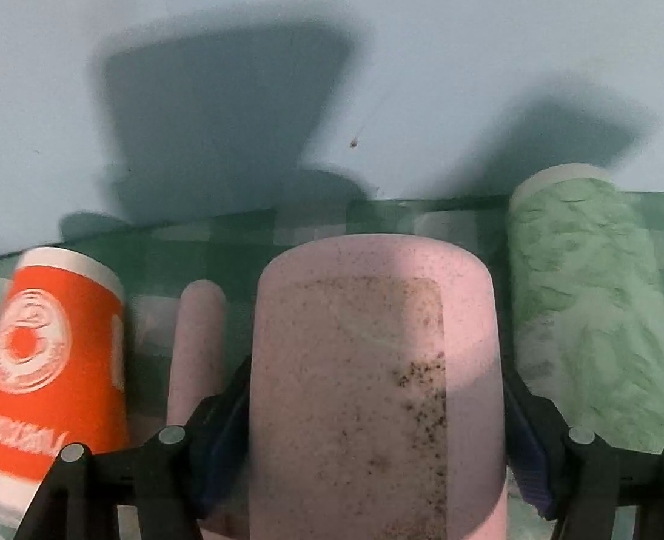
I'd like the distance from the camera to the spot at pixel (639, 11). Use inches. 2.8in.
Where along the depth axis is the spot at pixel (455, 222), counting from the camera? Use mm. 193mm.
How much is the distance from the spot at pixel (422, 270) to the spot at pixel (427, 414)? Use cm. 3.5cm.
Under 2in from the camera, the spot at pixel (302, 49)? No.
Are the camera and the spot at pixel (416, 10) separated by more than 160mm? No.
